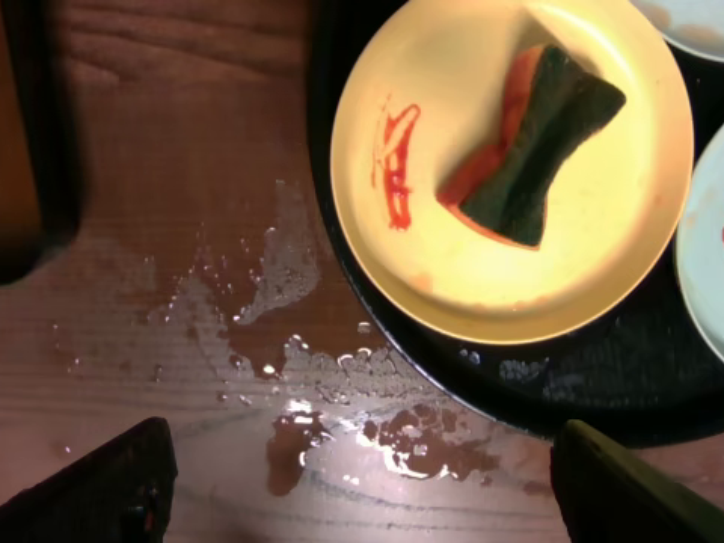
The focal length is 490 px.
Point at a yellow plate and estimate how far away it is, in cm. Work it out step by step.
Position in the image: (496, 293)
Opposite edges: (331, 171), (690, 171)
Size in pixels = 690 - 331 = 359 px
True size ~ 18.4 cm
Depth = focal length * true size / size in pixels = 490 * 18.4 / 359 = 25.1 cm
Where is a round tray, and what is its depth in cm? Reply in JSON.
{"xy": [629, 376], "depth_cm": 29.1}
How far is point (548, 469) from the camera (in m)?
0.30
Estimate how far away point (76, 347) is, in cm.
26.6
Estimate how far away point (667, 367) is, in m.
0.29
